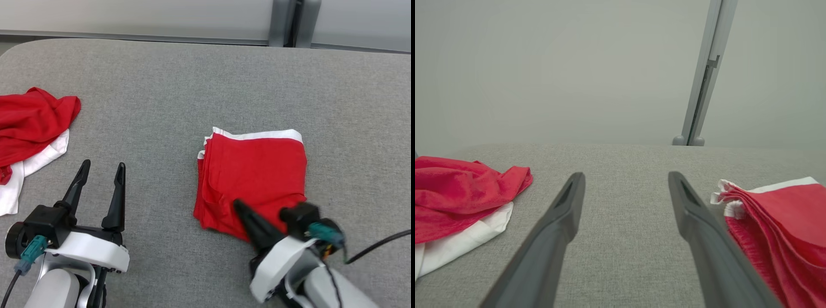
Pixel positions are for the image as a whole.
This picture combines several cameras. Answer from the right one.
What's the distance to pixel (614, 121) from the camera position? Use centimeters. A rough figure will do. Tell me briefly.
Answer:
Estimated at 72 cm.
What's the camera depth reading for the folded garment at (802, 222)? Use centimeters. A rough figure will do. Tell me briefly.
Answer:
The camera is 18 cm from the folded garment at (802, 222).
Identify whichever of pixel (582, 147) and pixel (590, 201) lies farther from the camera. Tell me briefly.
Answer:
Pixel (582, 147), it's more distant.
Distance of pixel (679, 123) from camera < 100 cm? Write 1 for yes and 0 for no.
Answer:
1
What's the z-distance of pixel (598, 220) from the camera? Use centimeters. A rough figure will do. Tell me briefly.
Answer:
23 cm, roughly.
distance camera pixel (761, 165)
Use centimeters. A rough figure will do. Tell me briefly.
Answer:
Approximately 34 cm.
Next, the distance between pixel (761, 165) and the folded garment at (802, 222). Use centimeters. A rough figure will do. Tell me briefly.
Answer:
I get 18 cm.
